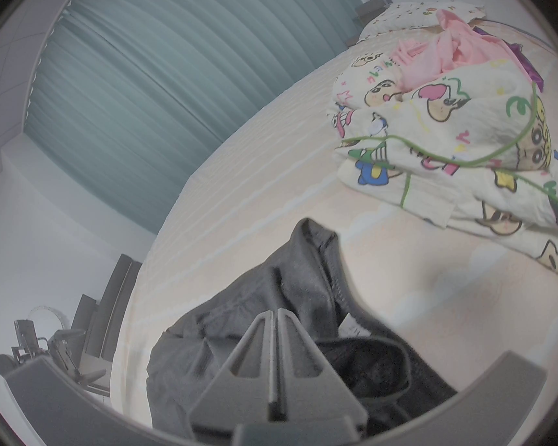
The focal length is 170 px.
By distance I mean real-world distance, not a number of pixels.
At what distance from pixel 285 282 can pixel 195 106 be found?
1.54m

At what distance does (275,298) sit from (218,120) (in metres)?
1.50

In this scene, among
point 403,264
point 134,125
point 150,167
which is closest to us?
point 403,264

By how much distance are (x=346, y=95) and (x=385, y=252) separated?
18.5cm

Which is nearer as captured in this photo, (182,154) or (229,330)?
(229,330)

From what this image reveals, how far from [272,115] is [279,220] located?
556mm

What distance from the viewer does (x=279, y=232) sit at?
0.646 ft

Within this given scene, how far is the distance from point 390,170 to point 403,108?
57mm

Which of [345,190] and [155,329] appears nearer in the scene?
[345,190]

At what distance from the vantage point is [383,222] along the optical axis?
0.12 meters

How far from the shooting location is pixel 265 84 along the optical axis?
1.07 meters

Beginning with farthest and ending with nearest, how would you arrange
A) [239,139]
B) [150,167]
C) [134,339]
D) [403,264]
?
[150,167] → [239,139] → [134,339] → [403,264]

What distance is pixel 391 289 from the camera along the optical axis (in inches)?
3.77

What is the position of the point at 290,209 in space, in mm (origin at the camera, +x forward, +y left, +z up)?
(208, -14, 17)

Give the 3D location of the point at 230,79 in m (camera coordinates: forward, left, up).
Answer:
(1.010, 0.353, 1.092)

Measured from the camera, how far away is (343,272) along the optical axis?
117 millimetres

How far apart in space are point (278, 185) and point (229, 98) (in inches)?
51.65

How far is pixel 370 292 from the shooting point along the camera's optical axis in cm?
10.4

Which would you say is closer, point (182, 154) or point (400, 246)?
point (400, 246)

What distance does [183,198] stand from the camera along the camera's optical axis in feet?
2.62

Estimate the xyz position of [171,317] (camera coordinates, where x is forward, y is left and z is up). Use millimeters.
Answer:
(243, 193, -170)

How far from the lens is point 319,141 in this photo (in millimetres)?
258

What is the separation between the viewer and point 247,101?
3.754ft
